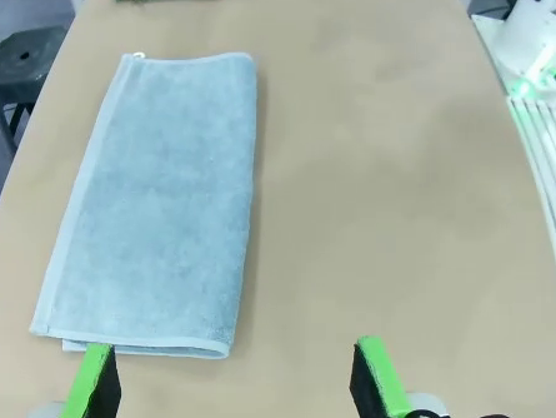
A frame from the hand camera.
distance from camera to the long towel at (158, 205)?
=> 425 millimetres
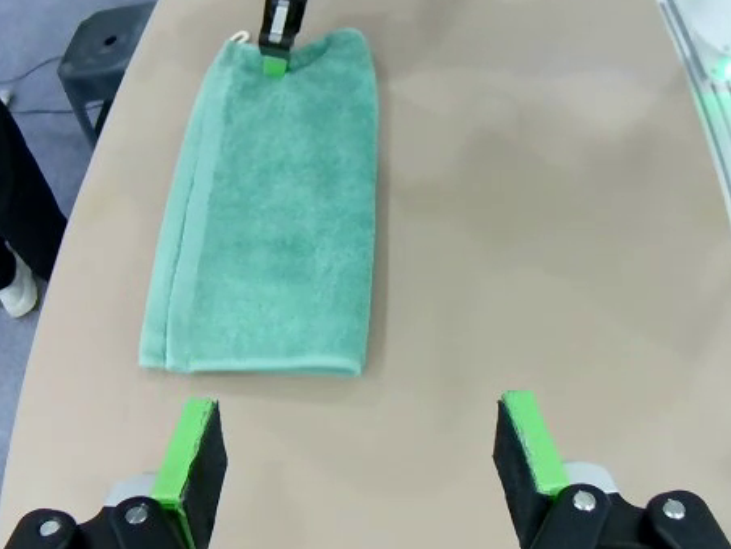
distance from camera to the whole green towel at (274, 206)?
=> 483 millimetres
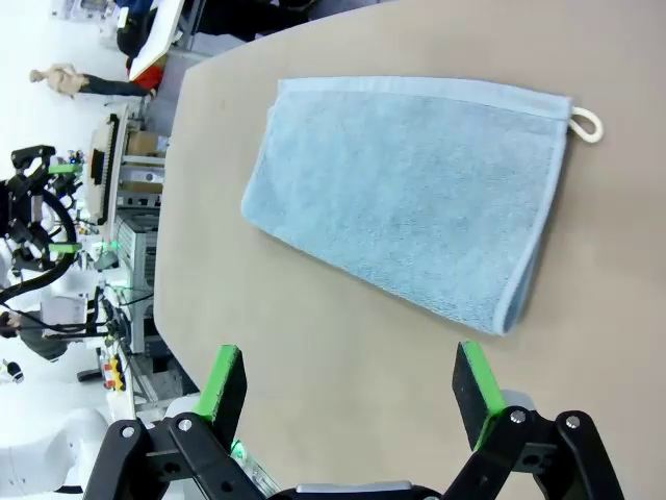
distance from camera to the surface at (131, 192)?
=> 2958 millimetres
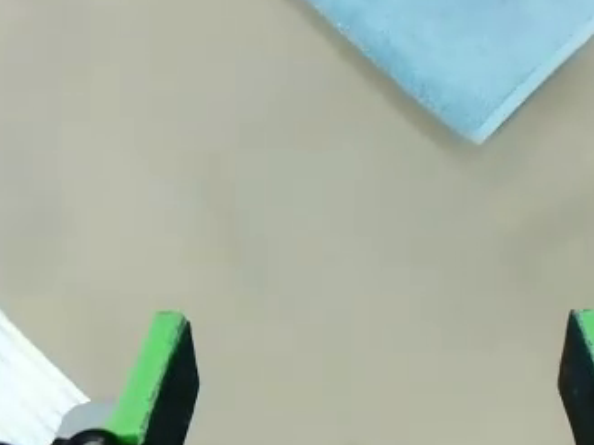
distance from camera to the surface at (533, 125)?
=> 369 millimetres
